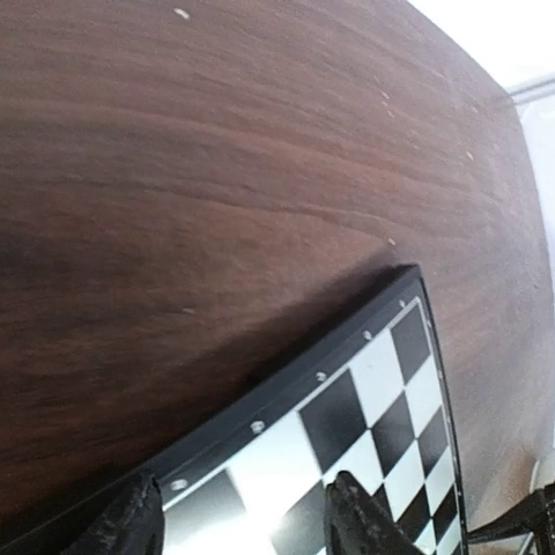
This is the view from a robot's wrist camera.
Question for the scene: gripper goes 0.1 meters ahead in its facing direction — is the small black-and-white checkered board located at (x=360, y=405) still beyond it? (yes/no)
No
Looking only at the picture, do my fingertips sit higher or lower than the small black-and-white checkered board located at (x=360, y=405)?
Lower
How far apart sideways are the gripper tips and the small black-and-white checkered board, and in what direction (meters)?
Right 0.047 meters
